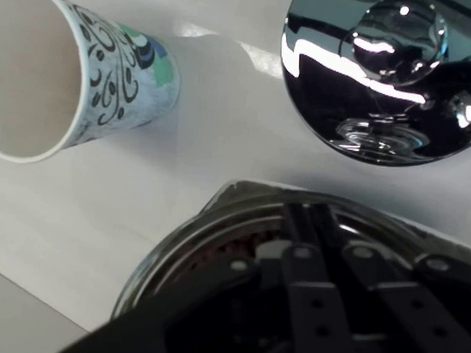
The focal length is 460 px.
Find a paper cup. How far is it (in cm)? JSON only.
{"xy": [61, 78], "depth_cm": 27.3}
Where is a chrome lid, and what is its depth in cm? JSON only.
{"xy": [412, 41], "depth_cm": 24.1}
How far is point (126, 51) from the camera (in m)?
0.24
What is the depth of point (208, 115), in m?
0.31
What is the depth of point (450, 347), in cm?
8.3
